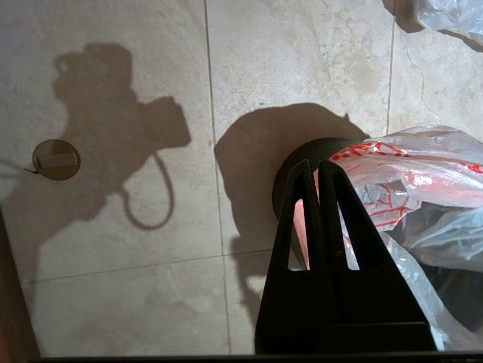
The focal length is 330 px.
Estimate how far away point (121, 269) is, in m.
0.525
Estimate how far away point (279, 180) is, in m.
0.551
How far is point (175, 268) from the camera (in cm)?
54.8
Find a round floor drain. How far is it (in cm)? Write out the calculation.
Location: (55, 158)
Opposite edges: (56, 139), (56, 180)
Apparent size = 180 - 139 = 41 px
Physical size: about 5.8 cm
Distance from the camera = focal length * physical size / apparent size = 330 * 5.8 / 41 = 46.7 cm
